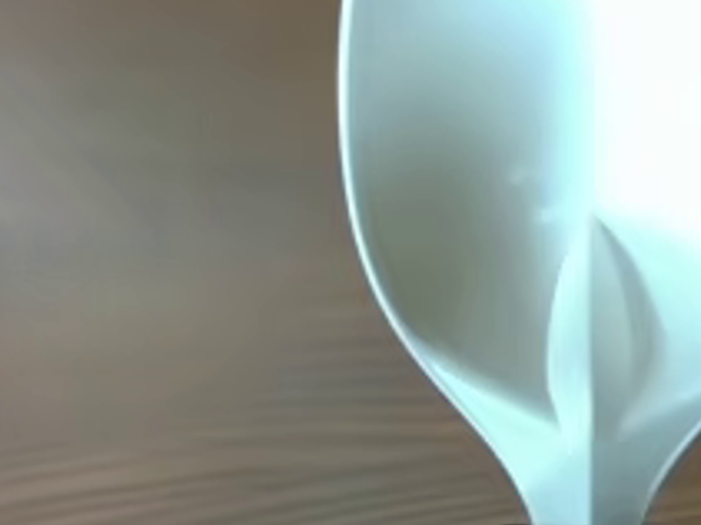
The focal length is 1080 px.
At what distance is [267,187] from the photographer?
0.596 feet

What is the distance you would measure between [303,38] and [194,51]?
20 millimetres

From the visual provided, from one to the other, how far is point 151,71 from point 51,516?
82 mm

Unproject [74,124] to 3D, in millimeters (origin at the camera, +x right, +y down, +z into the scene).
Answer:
(-45, -24, 195)

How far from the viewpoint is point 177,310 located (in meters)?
0.192

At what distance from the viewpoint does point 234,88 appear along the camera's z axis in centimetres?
18.1

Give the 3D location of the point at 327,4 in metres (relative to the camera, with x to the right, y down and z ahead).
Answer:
(-0.003, -0.041, 0.172)

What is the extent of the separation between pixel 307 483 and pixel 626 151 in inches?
4.06

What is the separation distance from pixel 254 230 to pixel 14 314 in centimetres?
4.9

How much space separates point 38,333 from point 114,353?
0.015 metres

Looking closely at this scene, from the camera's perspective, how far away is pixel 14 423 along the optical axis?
209mm

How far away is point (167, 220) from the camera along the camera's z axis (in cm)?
19.0

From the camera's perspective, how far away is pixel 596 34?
0.340ft

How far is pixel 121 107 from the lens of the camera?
0.190 metres

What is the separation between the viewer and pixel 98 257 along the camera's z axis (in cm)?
19.7

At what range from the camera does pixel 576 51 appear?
0.104m

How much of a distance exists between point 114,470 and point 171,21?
0.078 meters

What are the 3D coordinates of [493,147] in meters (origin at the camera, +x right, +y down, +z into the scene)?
(0.014, -0.011, 0.107)

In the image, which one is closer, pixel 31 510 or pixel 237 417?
pixel 237 417
